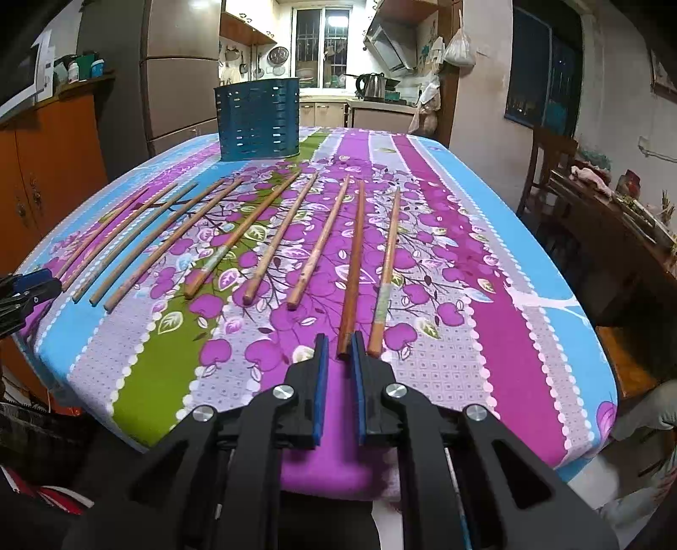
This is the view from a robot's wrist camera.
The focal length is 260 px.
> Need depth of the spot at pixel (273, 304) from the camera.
It's about 15.7 centimeters away.
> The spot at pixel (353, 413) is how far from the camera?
10.8 centimeters.
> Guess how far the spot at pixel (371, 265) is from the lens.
The spot at pixel (371, 265) sits about 18.9 centimeters away.
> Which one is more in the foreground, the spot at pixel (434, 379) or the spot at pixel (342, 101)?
Closer: the spot at pixel (434, 379)
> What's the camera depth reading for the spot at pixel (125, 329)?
Somewhere near 12.9 centimeters.
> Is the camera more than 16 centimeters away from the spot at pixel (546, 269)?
yes
